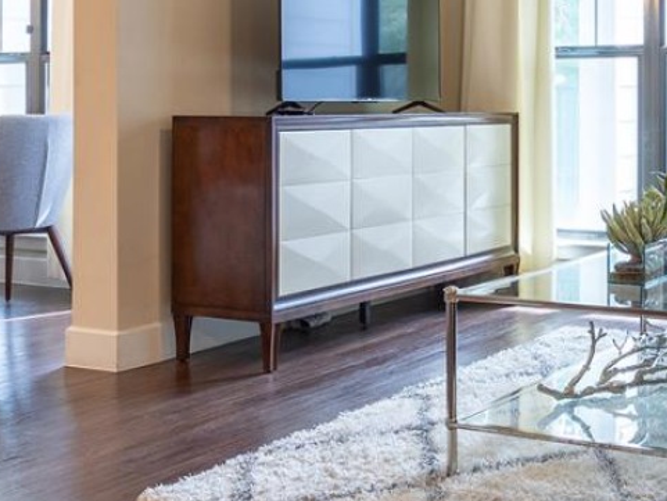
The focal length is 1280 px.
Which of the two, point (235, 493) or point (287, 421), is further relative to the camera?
point (287, 421)

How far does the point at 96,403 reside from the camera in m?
3.89

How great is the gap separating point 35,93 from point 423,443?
4263 mm

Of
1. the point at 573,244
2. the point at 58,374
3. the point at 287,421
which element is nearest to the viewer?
the point at 287,421

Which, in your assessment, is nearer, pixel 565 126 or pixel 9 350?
pixel 9 350

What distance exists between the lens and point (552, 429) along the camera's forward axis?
109 inches

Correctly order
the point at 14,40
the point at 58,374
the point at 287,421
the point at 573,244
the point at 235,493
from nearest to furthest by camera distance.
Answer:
the point at 235,493
the point at 287,421
the point at 58,374
the point at 573,244
the point at 14,40

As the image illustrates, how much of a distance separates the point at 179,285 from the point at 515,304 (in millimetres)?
1898

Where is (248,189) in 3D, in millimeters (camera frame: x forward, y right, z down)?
(4311, -260, -200)

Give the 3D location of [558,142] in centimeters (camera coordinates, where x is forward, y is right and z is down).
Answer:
(577, 103, -49)

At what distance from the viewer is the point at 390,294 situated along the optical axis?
15.7 feet

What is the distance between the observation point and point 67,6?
6.42m

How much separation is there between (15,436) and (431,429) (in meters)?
1.08

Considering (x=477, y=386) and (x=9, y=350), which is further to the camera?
(x=9, y=350)

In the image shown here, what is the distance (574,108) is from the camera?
5.79 metres

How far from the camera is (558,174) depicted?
5.73 meters

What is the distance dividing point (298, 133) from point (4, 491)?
1.70 metres

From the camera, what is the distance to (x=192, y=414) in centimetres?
370

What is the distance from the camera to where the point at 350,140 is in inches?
179

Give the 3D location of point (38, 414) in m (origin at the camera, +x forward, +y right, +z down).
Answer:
(3.78, -0.80, 0.45)

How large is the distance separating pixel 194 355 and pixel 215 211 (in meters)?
0.53

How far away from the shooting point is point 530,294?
9.89 ft

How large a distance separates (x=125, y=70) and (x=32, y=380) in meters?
1.03
